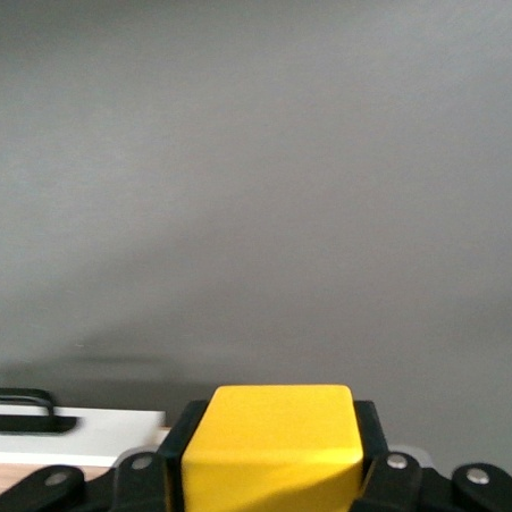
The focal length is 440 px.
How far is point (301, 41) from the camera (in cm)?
46.7
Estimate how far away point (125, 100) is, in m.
0.47
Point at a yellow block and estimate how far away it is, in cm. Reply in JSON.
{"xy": [273, 456], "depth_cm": 11.3}
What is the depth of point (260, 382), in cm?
53.8
